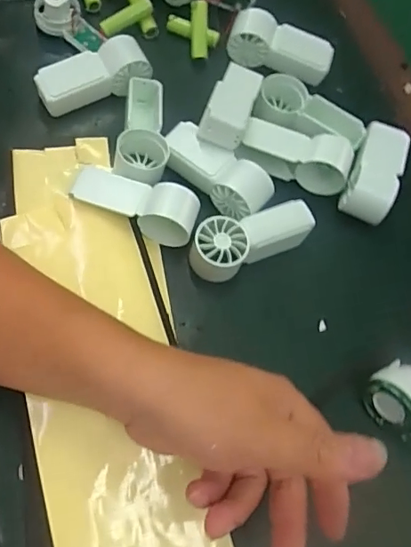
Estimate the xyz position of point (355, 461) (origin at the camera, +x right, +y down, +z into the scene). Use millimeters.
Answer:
(68, 86, 245)

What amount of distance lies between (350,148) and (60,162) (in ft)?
0.765

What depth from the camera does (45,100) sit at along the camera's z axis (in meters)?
0.393

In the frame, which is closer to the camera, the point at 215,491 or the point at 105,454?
the point at 215,491

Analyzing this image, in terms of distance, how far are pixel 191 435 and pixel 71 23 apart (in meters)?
0.370

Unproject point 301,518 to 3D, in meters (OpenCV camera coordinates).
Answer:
(0.049, 0.128, 0.280)

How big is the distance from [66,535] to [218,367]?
143 mm

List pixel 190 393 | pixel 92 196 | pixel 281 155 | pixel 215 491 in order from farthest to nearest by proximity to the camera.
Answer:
pixel 281 155 → pixel 92 196 → pixel 215 491 → pixel 190 393

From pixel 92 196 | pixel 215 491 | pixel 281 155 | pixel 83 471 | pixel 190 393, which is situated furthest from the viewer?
pixel 281 155

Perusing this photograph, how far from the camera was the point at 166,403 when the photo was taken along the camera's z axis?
248mm

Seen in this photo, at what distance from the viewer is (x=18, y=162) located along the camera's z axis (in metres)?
0.385

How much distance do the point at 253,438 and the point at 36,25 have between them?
0.398 m

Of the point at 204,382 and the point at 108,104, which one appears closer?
the point at 204,382

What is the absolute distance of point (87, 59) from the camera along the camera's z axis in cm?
40.0

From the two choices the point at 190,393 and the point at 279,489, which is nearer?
the point at 190,393

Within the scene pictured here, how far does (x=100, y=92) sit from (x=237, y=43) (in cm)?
13.6

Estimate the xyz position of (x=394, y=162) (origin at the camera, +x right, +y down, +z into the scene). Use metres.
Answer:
(0.151, -0.091, 0.419)

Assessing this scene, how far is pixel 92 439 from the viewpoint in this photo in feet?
1.042

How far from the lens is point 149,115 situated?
16.88 inches

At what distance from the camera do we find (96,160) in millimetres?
391

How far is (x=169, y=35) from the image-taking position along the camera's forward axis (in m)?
0.456

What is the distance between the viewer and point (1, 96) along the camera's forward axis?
409 millimetres

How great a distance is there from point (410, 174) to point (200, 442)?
0.938 feet
